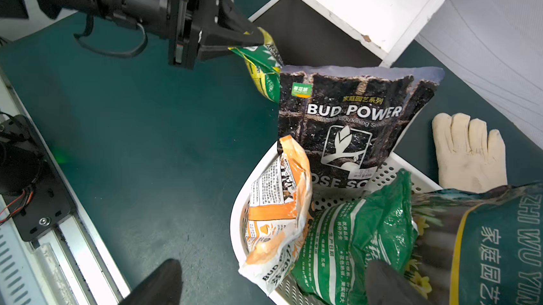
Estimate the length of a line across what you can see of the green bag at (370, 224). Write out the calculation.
Physical size ≈ 15.2 cm
Opposite edges: (322, 299), (406, 170)
Size in the image = √((406 - 322)² + (299 - 170)²) = 154 px
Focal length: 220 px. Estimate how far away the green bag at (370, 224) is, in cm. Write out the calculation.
Depth = focal length × physical size / size in the image = 220 × 15.2 / 154 = 21.7 cm
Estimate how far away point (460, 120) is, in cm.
43.4
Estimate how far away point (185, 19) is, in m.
0.21
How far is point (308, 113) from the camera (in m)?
0.24
